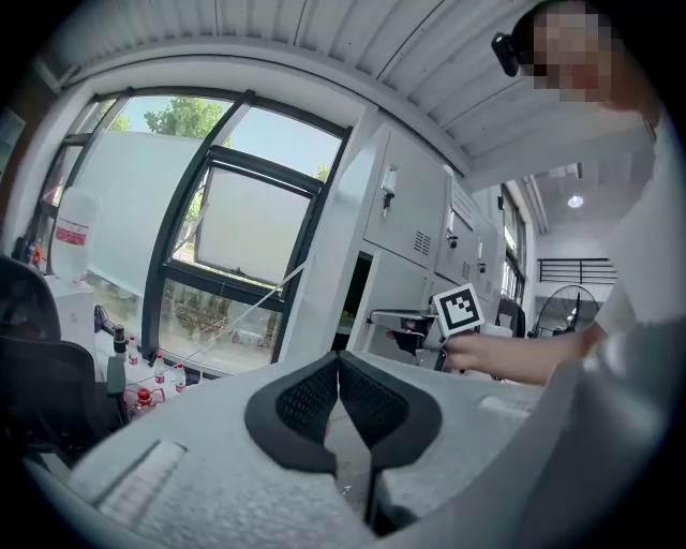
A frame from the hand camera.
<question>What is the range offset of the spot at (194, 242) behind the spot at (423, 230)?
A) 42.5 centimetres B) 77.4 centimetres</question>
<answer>A</answer>
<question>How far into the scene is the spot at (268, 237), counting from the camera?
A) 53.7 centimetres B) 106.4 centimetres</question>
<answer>B</answer>
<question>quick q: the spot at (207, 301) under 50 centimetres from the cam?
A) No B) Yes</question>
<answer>A</answer>
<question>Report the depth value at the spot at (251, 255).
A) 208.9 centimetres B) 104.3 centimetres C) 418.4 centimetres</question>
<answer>B</answer>
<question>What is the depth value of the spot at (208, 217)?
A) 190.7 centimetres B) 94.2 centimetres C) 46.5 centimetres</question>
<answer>B</answer>
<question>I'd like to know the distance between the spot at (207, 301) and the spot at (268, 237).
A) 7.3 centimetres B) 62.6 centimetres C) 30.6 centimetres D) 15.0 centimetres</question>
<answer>B</answer>
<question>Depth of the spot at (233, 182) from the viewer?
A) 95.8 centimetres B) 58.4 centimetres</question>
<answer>A</answer>
